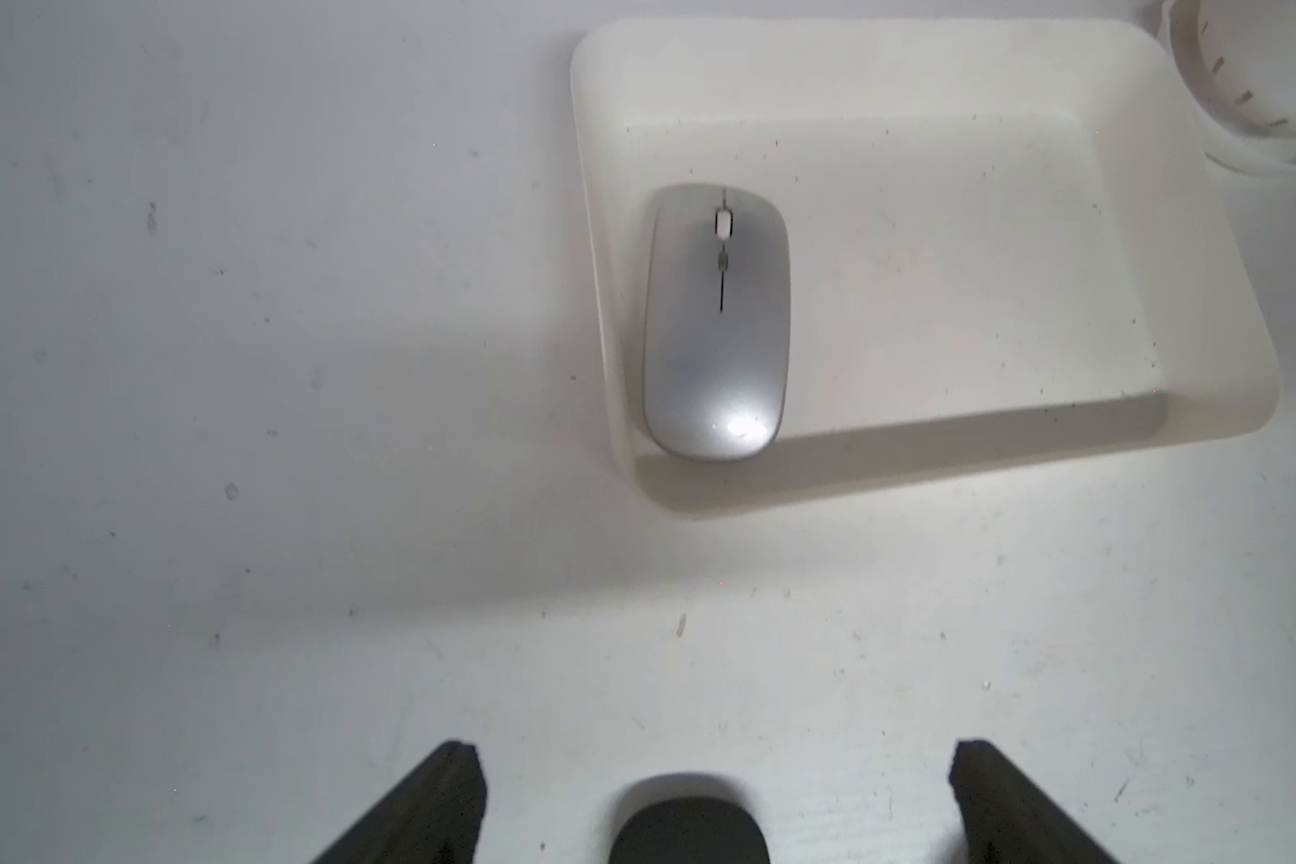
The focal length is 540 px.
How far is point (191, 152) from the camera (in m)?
0.22
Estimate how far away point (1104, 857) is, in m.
0.07
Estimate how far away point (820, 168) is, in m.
0.26
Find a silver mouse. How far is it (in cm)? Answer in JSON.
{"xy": [716, 300], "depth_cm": 21.0}
